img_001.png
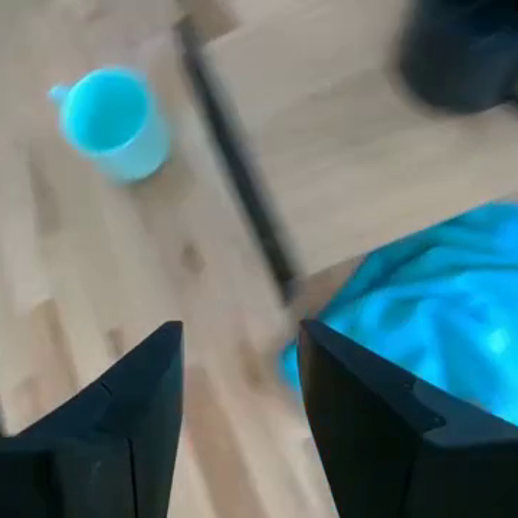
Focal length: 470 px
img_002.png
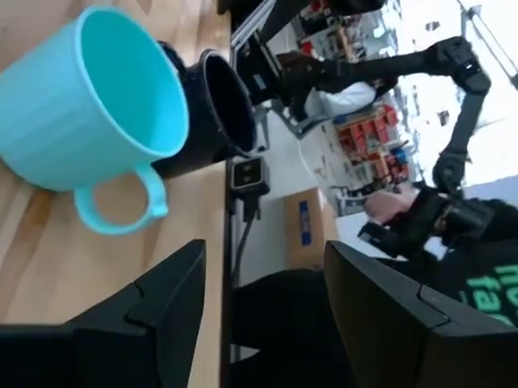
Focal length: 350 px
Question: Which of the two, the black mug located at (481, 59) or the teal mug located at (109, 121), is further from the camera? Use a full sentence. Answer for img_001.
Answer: Between the black mug located at (481, 59) and the teal mug located at (109, 121), the more distant from the lens is the teal mug.

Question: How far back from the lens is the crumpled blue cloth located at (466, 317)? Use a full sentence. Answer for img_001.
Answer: The crumpled blue cloth located at (466, 317) lies at roughly 397 millimeters from the camera.

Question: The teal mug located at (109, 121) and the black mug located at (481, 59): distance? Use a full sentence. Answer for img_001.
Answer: The real-world distance between the teal mug located at (109, 121) and the black mug located at (481, 59) is approximately 339 millimeters.

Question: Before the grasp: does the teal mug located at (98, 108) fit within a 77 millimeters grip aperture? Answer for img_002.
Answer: Nope

